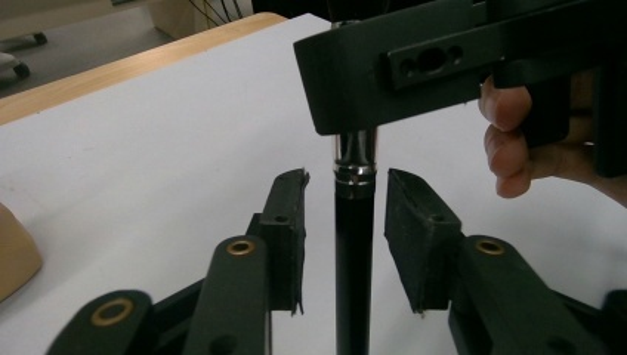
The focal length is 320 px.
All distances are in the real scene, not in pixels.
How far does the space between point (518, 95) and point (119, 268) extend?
254 millimetres

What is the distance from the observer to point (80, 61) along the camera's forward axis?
158.4cm

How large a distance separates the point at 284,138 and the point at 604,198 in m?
0.283

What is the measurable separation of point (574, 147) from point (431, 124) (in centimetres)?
18.4

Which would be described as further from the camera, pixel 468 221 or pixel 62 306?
pixel 468 221

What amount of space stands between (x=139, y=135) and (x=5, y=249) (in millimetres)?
149

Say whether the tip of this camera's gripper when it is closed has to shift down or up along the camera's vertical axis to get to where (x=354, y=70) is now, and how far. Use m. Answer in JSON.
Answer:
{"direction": "up", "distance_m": 0.026}

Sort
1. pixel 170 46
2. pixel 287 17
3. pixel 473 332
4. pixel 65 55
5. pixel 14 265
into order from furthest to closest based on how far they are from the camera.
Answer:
pixel 65 55 > pixel 287 17 > pixel 170 46 > pixel 14 265 > pixel 473 332

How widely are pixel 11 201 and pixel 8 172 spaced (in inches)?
1.50

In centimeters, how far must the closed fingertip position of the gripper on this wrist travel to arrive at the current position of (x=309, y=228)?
13.5

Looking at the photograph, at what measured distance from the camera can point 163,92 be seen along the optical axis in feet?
1.182

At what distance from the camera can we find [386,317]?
0.201 meters

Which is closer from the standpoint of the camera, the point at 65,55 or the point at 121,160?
the point at 121,160

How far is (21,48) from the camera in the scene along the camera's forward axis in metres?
1.637

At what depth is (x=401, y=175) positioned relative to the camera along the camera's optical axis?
0.103 m

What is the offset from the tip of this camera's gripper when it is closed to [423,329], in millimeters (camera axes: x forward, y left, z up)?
(83, -58, -86)

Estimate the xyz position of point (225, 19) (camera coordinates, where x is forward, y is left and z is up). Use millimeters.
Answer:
(1627, 453, 802)

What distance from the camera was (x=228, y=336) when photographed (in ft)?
0.168

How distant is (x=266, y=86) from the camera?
0.376 metres

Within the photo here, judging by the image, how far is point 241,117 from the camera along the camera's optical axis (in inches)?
13.18

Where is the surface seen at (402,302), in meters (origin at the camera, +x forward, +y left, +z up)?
(0.208, -0.057, -0.081)

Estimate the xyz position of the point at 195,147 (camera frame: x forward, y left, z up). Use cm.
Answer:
(30.1, 11.1, 2.8)

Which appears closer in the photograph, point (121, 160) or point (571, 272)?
point (571, 272)

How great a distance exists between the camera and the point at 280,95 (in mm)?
364

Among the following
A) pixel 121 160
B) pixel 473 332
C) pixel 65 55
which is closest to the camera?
pixel 473 332

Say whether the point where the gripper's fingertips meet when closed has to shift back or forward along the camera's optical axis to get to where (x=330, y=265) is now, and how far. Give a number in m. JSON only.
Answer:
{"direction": "forward", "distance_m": 0.110}

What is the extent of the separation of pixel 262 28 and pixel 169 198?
15.07 inches
